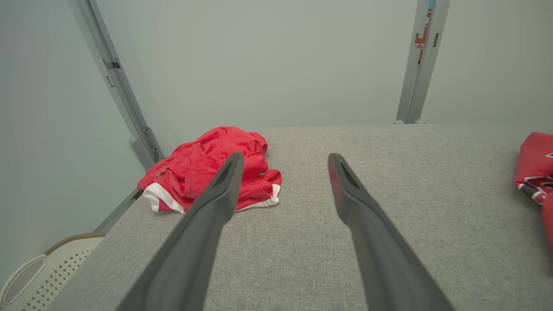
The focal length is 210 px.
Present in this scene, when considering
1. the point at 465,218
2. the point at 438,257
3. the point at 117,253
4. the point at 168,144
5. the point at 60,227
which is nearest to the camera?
the point at 438,257

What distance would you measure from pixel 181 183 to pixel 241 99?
526 millimetres

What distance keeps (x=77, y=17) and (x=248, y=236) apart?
2.516 feet

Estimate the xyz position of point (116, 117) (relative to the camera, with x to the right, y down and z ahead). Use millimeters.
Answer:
(-528, -107, 680)

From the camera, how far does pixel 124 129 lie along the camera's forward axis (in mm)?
715

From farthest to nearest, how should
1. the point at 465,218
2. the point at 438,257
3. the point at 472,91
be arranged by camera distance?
the point at 472,91, the point at 465,218, the point at 438,257

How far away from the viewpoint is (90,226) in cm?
58.7

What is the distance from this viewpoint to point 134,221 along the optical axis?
0.28m

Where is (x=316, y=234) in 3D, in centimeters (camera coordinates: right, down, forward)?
(4.2, 8.8, 21.7)

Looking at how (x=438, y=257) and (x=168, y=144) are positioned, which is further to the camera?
(x=168, y=144)

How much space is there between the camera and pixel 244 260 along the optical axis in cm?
20.4

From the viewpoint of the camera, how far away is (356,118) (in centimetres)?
70.9

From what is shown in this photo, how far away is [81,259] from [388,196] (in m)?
0.73

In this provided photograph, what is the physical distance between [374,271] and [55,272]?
2.398ft

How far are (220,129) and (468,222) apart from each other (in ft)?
1.19

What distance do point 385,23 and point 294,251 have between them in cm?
63.1

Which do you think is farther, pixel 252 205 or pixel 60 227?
pixel 60 227

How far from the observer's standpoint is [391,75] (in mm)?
623

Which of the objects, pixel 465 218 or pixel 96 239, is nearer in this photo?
pixel 465 218

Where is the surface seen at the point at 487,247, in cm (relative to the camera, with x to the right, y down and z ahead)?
(19.4, 9.0, 18.2)

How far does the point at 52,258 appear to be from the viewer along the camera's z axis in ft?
1.51

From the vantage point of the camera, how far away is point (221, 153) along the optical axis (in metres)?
0.30

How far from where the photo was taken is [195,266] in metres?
0.06
